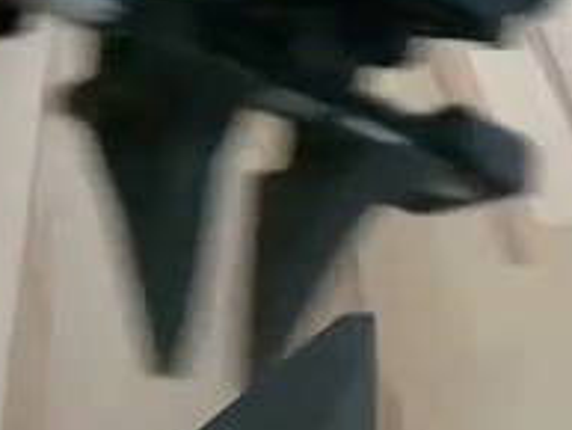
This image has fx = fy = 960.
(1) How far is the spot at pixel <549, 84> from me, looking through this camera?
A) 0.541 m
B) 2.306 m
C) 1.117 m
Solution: A)
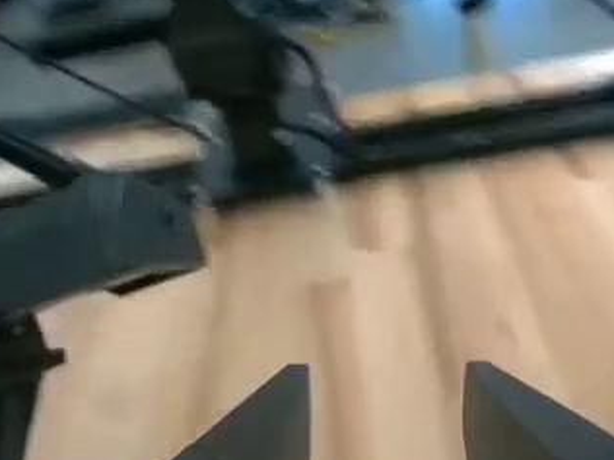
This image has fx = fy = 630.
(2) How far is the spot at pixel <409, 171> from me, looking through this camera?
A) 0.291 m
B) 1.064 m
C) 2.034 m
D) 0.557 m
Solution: D)
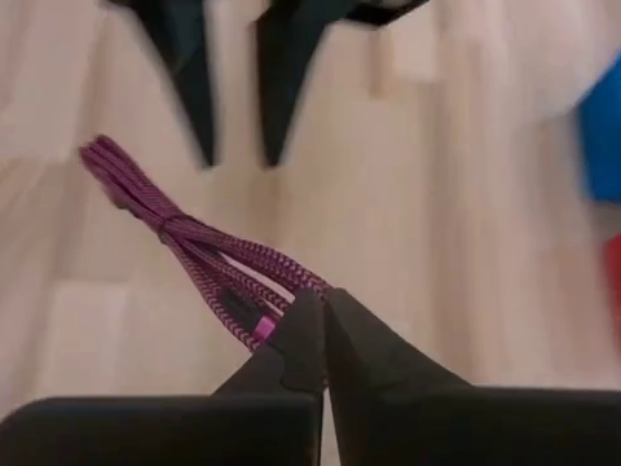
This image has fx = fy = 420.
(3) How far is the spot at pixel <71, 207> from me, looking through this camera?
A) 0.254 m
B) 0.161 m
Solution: A)
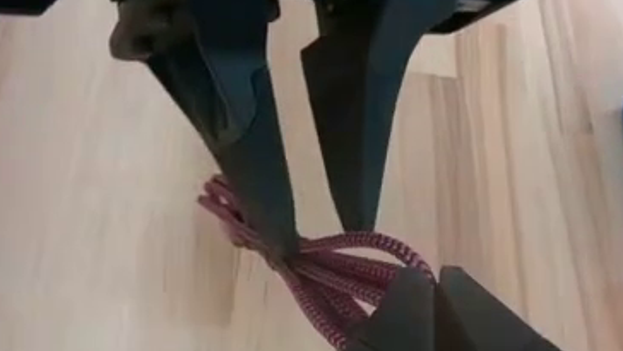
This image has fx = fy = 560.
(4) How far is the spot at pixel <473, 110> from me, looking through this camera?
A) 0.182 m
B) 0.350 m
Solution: B)
